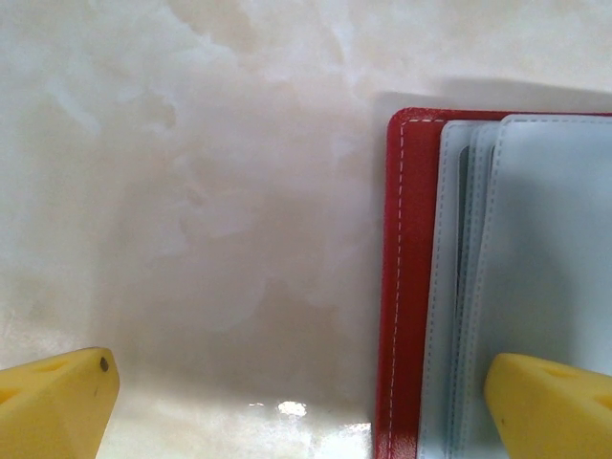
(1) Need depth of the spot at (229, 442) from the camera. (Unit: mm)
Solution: ~106 mm
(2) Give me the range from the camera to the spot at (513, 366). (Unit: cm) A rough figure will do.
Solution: ~8 cm
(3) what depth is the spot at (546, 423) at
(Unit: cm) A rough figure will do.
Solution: ~7 cm
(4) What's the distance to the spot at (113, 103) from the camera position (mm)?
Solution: ~101 mm
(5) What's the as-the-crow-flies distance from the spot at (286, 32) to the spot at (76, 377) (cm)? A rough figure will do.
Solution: ~10 cm
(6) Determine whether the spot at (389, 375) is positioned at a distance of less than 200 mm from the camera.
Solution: Yes
